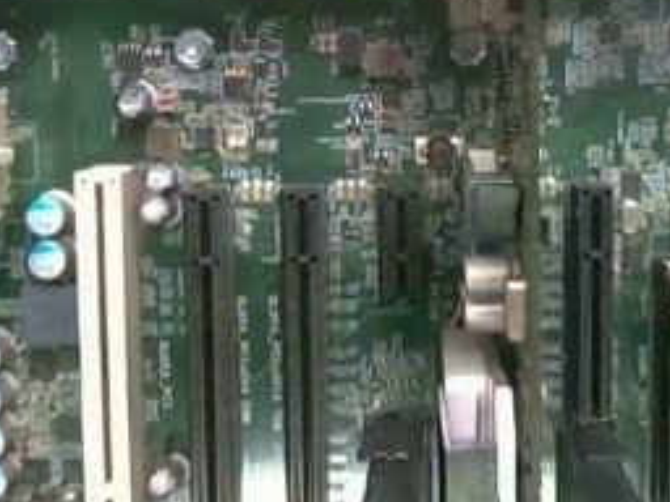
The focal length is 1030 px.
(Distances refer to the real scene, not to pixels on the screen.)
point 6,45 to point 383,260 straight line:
9.1 cm
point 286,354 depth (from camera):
22.8 cm
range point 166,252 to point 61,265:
2.1 cm
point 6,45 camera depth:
22.0 cm
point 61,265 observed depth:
22.2 cm
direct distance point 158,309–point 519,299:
10.0 cm
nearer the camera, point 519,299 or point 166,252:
point 519,299
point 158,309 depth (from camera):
22.8 cm
